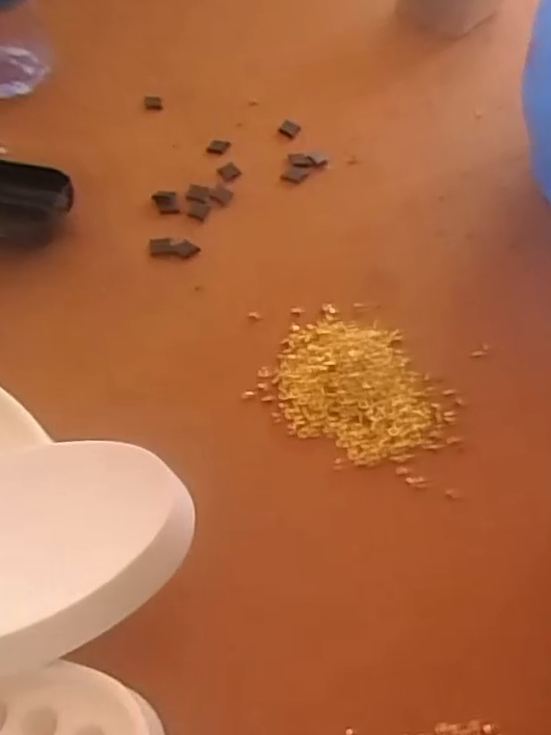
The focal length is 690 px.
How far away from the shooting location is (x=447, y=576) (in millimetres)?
293

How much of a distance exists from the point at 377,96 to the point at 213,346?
0.263 m

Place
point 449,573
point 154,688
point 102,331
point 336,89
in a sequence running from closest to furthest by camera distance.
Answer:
point 154,688
point 449,573
point 102,331
point 336,89

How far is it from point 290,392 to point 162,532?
5.31 inches

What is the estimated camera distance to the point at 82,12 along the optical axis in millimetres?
547

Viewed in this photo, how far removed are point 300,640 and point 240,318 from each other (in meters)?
0.173

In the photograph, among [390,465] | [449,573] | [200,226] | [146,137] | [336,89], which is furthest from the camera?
[336,89]

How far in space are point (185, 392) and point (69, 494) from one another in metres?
0.115

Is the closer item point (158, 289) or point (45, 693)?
point (45, 693)

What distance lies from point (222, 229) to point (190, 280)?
0.043m

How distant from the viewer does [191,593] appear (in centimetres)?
27.9

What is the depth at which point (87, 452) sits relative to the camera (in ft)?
0.828

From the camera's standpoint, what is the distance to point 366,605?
0.929 feet

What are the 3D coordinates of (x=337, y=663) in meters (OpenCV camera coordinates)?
(0.025, 0.118, 0.269)

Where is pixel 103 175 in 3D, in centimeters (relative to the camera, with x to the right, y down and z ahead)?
(-10.7, -11.9, 43.4)

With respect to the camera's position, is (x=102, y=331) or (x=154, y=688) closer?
(x=154, y=688)

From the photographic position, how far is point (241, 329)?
0.372 meters

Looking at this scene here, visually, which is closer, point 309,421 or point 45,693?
point 45,693

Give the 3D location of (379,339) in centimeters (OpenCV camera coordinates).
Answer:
(5.5, -1.4, 36.5)

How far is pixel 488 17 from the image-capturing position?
1.873 feet

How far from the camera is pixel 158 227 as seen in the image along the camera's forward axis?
412 millimetres

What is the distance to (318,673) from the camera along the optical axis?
10.50 inches

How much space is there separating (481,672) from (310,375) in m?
0.153
